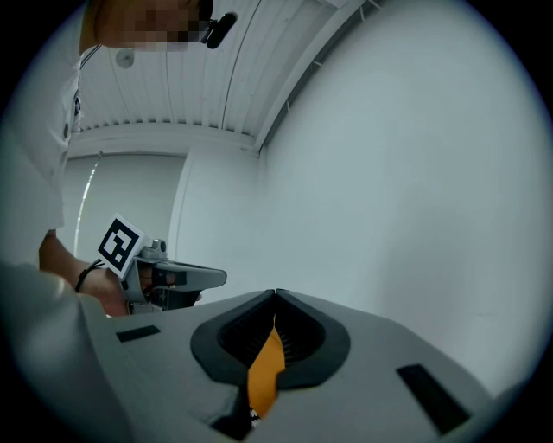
**Question:** Camera distance of point <252, 125> (m)?
**Answer:** Roughly 1.7 meters from the viewpoint.

**Question:** Camera distance of point <278, 115> (m)?
**Answer:** Roughly 1.5 meters from the viewpoint.

**Question:** Camera distance of point <167, 154> (m)?
**Answer:** Roughly 1.5 meters from the viewpoint.

